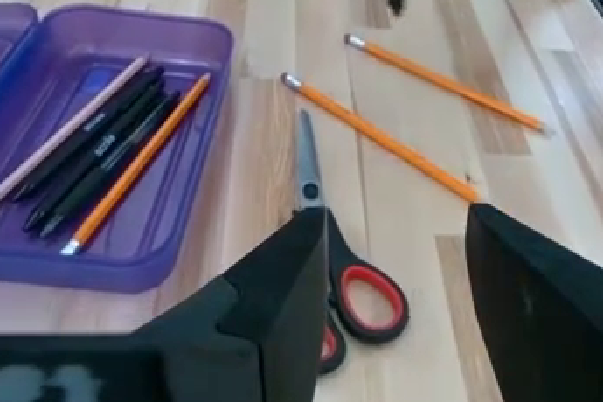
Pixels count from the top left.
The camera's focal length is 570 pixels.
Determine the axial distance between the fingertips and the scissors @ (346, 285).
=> 17.5 cm
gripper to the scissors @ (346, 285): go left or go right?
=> left
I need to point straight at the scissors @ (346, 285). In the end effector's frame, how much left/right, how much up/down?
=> left: 1.3 cm, down: 13.5 cm
